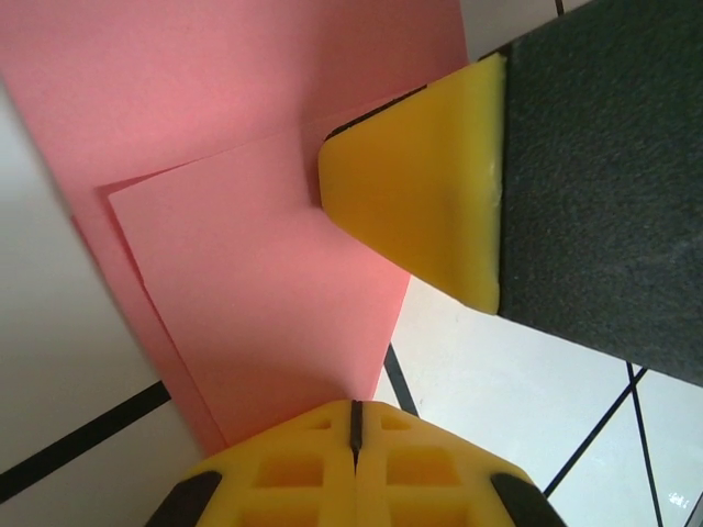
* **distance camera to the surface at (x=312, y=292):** 9 centimetres.
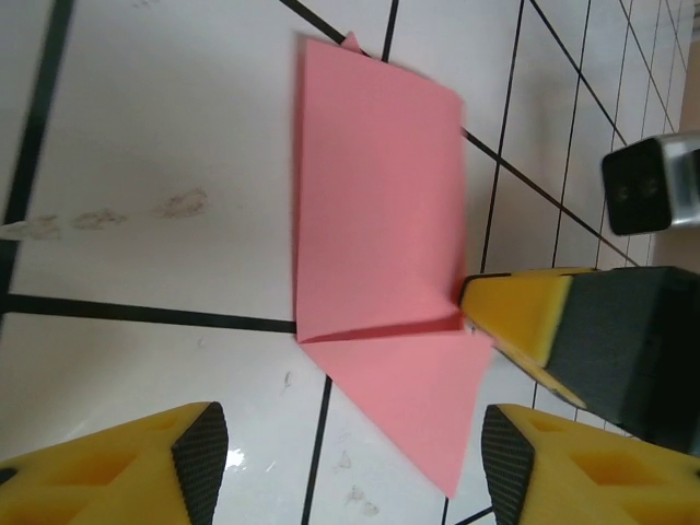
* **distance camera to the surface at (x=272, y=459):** 14 centimetres.
